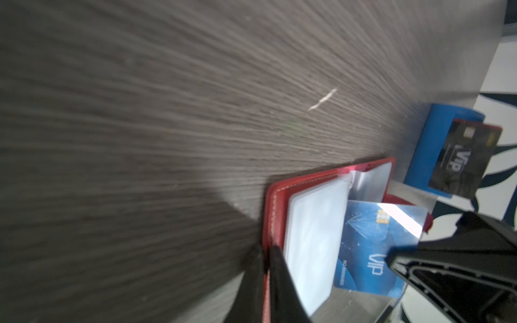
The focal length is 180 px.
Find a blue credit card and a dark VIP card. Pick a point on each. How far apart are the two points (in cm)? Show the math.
Blue credit card: pixel (369, 246), depth ≈ 13.2 cm
Dark VIP card: pixel (459, 159), depth ≈ 21.7 cm
Gap in the image plane ≈ 17.0 cm
Depth gap = 21.7 - 13.2 = 8.5 cm
Total distance = √(gap in the image plane² + depth gap²) = √(17.0² + 8.5²) = 19.0 cm
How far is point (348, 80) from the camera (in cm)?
10.1
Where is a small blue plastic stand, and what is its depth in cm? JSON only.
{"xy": [431, 145], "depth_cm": 22.3}
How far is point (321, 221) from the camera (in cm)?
10.7
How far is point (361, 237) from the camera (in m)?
0.131
